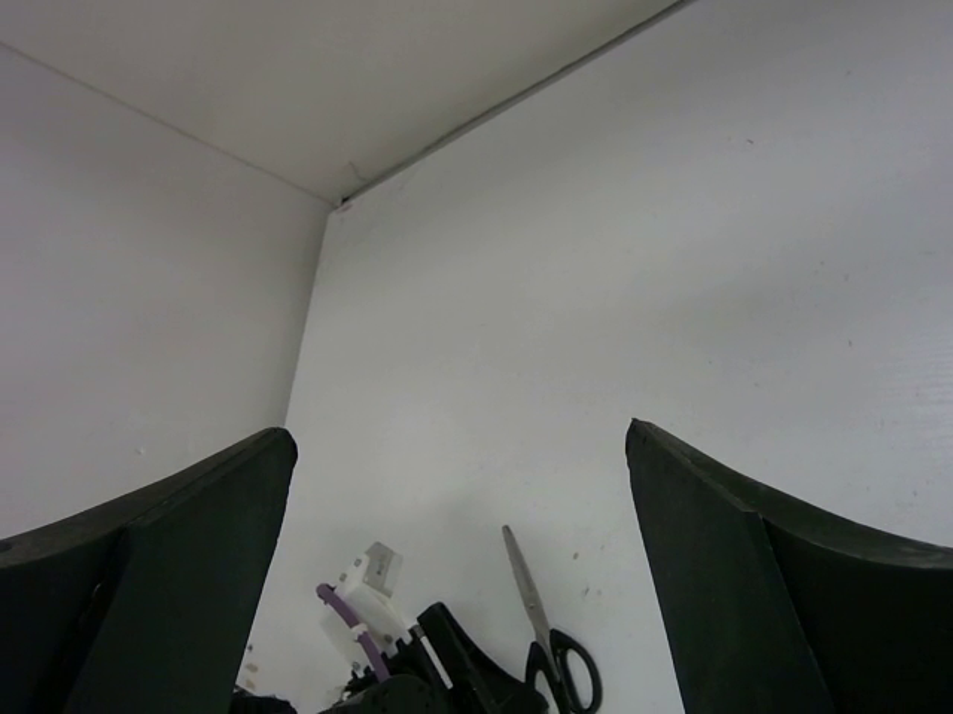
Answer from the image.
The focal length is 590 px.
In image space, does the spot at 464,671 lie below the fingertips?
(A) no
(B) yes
(B) yes
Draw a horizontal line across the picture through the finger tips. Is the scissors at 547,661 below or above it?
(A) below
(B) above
(A) below
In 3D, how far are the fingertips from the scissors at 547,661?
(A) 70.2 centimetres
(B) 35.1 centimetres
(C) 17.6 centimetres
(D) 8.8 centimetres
(B) 35.1 centimetres
